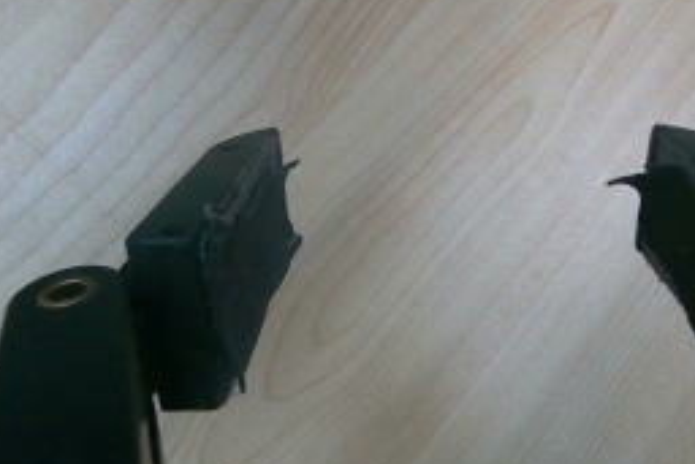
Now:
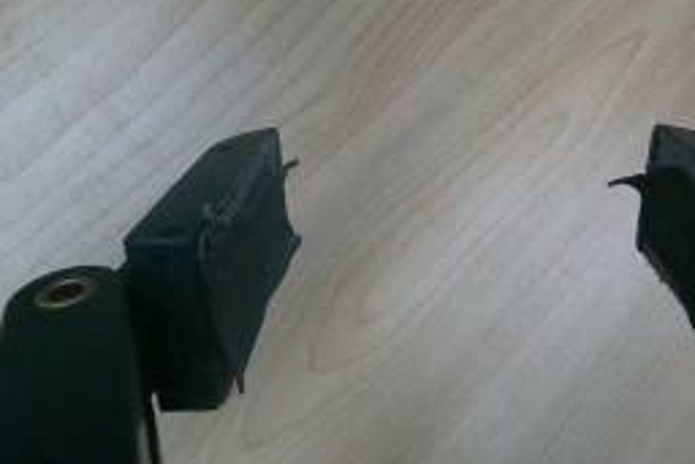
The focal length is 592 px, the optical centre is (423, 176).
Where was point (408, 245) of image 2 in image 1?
[365, 258]
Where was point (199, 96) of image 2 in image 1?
[125, 112]
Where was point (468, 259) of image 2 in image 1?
[430, 268]
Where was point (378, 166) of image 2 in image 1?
[327, 175]
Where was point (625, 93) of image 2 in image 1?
[595, 74]
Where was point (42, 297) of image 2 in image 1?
on the gripper
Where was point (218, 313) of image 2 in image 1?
on the gripper
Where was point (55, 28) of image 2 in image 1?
out of view
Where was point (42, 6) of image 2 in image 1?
out of view
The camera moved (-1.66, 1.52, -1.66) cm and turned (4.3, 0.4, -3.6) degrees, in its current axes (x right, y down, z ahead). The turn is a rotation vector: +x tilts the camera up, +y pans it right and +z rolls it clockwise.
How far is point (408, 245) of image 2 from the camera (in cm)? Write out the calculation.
In image 1: (365, 258)
Lens distortion: small
With the camera's turn undone = (365, 258) rotated by (-4.3, -0.4, 3.6) degrees = (354, 300)
Shift in y = 300 - 245 = 55 px
Pixels from centre = 300 - 176 = 124 px
Depth = (focal length × move down - pixels from centre × move ahead) / shift = (592 × 1.52 - 124 × (-1.66)) / 55 = (899.84 - (-205.84)) / 55 = 1105.68 / 55 = 20.1 cm
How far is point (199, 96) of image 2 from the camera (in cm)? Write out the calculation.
In image 1: (125, 112)
Lens distortion: small
With the camera's turn undone = (125, 112) rotated by (-4.3, -0.4, 3.6) degrees = (125, 138)
Shift in x = 125 - 199 = -74 px
Pixels from centre = 125 - 423 = -298 px
Depth = (focal length × move right - pixels from centre × move ahead) / shift = (592 × (-1.66) - (-298) × (-1.66)) / (-74) = (-982.72 - 494.68) / (-74) = -1477.4 / (-74) = 20.0 cm
